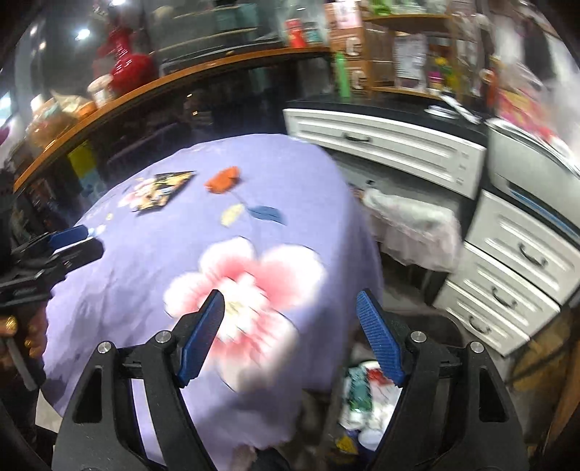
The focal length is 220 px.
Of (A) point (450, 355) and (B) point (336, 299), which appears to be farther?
(B) point (336, 299)

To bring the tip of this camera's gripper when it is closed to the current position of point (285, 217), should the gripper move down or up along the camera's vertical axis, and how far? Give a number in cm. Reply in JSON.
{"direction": "up", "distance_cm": 5.6}

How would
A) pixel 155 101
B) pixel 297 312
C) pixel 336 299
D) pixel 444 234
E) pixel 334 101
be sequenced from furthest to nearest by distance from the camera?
pixel 155 101
pixel 334 101
pixel 444 234
pixel 336 299
pixel 297 312

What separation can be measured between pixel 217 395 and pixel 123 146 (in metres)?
1.975

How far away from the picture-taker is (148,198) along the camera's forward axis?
0.383 m

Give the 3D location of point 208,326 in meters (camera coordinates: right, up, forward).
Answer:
(-0.037, -0.043, 0.091)

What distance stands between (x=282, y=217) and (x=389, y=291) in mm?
815

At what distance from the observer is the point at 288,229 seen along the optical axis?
0.810 feet

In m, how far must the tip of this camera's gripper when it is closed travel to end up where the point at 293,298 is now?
0.053

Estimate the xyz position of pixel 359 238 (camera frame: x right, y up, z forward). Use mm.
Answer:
(87, -5, 269)

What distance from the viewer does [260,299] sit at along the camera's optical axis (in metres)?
0.184

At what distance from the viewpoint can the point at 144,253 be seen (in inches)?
10.45

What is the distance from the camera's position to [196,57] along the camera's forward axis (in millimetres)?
604

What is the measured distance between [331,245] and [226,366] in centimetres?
14.8

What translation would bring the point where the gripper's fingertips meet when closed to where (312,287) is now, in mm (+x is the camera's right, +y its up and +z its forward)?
(18, -9, 55)

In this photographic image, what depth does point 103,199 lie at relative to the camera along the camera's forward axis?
52.9 cm

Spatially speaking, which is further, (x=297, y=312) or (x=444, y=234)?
(x=444, y=234)

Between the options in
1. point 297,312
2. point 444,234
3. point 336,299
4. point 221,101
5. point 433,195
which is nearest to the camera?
point 297,312

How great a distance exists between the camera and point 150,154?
147.4 centimetres

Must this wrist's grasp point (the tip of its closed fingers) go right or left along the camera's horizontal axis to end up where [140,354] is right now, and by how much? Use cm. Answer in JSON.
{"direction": "left", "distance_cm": 5.4}

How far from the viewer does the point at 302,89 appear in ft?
4.089

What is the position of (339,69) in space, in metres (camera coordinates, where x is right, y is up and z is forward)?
(0.192, 0.641, 0.679)

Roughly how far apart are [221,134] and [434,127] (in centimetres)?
170.5

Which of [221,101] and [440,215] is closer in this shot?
[440,215]

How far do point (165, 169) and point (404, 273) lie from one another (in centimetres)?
102.7

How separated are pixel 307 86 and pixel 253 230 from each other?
4.406 feet

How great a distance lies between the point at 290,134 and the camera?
3.054 feet
